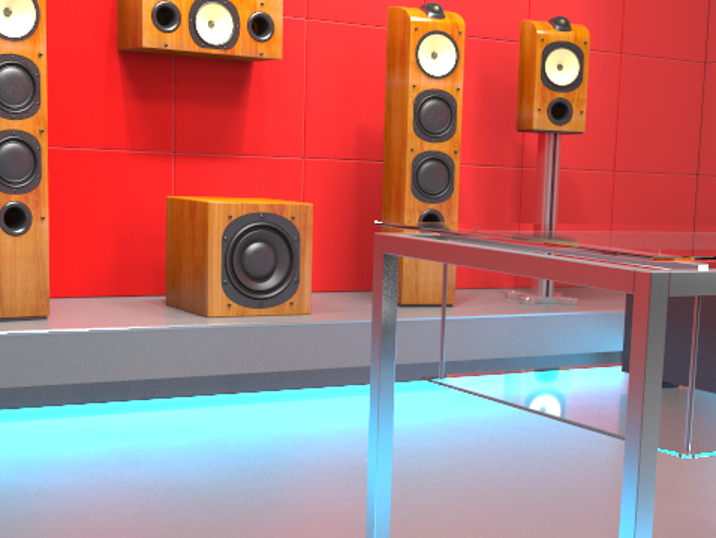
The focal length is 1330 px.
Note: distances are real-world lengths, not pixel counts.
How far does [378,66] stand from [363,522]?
266cm

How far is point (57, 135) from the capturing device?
4588mm

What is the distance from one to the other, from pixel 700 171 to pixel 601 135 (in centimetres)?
60

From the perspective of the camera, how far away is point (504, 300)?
505cm

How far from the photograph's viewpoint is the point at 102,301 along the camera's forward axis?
4.57m

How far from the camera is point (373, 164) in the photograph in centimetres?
518

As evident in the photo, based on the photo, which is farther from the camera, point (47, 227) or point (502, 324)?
point (502, 324)

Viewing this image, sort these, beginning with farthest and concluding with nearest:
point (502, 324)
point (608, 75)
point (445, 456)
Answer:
point (608, 75), point (502, 324), point (445, 456)

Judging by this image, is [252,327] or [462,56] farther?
[462,56]

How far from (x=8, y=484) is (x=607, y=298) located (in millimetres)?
2816

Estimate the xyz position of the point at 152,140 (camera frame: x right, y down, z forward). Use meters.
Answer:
(-0.70, -0.44, 4.74)

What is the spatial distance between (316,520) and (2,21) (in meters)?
1.88

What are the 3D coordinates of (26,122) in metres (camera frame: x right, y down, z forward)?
(-0.94, -0.41, 3.99)

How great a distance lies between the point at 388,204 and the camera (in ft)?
15.8

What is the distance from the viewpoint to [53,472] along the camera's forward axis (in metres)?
3.22

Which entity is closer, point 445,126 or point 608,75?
point 445,126

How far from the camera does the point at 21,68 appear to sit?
3.97 metres

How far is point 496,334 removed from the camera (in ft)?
15.0

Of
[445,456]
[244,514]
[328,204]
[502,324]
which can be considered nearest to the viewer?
[244,514]

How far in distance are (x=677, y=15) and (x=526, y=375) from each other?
436 centimetres

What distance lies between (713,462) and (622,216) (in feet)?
8.09

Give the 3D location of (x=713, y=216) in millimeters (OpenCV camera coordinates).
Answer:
(1605, -243, 5914)

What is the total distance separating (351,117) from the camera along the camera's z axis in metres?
5.11
